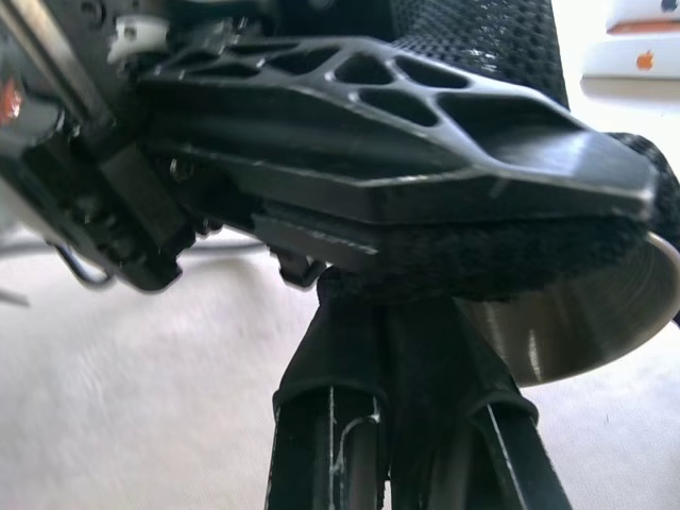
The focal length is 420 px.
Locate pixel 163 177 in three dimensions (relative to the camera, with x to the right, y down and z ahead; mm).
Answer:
(-34, -16, 84)

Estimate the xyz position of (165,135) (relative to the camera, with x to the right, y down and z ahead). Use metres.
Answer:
(-0.031, -0.022, 0.078)

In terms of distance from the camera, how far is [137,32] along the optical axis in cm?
8.0

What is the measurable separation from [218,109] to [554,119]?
0.05 metres

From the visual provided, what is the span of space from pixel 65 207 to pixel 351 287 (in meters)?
0.06

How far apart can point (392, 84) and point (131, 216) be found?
0.189 ft

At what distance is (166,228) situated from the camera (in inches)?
3.55

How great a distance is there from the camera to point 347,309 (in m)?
0.07

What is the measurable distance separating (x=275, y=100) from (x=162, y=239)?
0.146ft

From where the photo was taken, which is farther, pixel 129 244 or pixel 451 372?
pixel 129 244

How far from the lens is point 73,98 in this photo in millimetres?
72

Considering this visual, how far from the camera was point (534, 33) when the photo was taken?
9.0cm

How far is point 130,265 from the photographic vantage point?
0.09m

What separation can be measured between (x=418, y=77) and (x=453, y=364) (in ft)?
0.14

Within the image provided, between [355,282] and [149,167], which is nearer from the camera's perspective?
[355,282]

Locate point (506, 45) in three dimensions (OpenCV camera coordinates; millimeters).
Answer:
(36, -45, 89)

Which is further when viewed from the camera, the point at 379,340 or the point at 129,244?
the point at 129,244

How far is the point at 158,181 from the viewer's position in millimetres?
84

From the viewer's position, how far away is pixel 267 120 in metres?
0.07

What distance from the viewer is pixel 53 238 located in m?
0.09

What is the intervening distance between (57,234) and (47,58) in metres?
0.04
